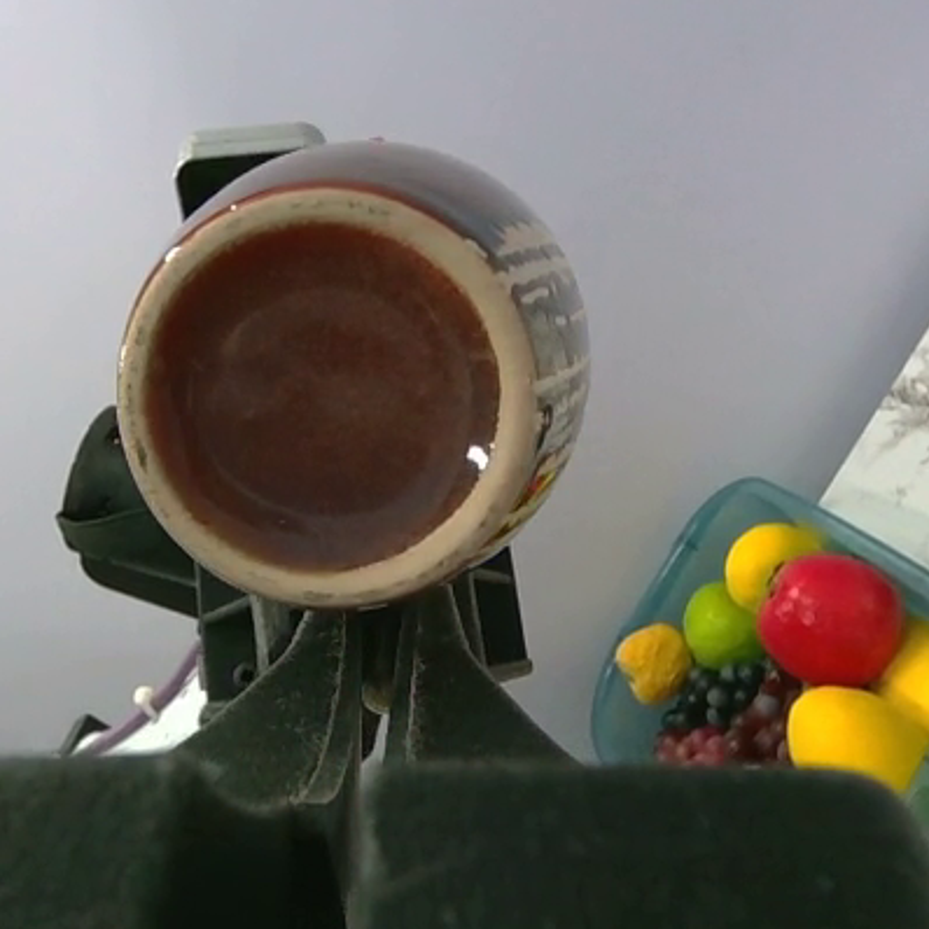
> What distance is the mug @ (355, 355) from the camera at? Use a full sentence.
The camera sees the mug @ (355, 355) at a depth of 0.106 m.
> Check whether the width of the mug @ (355, 355) is under 0.09 m.
yep
